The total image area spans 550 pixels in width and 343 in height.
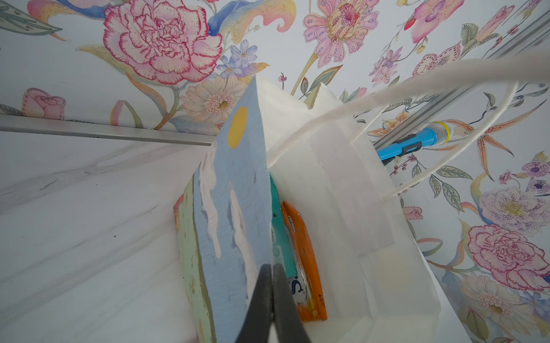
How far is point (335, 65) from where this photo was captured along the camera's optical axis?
42.8cm

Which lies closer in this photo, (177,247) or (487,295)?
(177,247)

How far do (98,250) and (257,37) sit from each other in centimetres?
38.2

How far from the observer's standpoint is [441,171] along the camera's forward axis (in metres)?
0.625

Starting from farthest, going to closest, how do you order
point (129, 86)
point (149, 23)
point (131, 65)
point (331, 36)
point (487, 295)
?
point (487, 295)
point (331, 36)
point (129, 86)
point (131, 65)
point (149, 23)

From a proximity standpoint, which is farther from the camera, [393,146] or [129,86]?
[393,146]

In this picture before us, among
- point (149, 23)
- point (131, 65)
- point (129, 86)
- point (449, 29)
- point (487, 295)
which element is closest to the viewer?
point (149, 23)

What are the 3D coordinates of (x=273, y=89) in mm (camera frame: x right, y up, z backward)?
(1, 53, -143)

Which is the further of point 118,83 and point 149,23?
point 118,83

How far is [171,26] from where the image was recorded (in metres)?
0.280

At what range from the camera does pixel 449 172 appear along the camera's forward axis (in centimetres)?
61.0

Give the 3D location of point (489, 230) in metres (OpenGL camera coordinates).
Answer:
(0.604, -0.167, -0.538)

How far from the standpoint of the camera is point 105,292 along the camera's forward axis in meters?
0.241

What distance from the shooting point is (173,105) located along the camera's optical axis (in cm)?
38.2

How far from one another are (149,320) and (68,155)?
10.22 inches

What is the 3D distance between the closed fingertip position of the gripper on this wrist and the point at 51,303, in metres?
0.292

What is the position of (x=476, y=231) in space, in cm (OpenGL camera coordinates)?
(59.2, -17.5, -55.9)

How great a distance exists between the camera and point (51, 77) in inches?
11.12

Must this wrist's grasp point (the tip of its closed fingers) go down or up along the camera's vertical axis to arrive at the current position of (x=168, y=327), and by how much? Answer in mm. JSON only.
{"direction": "down", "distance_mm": 146}

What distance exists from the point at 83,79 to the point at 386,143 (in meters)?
0.860

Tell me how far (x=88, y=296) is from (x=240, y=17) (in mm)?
409

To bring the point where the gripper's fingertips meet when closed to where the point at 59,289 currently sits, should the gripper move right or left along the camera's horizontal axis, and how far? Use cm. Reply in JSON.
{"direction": "left", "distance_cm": 24.7}

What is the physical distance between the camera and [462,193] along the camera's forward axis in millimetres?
584

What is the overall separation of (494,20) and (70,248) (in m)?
0.881

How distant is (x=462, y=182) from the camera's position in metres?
0.583

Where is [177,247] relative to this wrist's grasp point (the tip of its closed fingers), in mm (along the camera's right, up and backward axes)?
(-147, -67, -207)

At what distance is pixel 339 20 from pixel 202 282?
428 mm
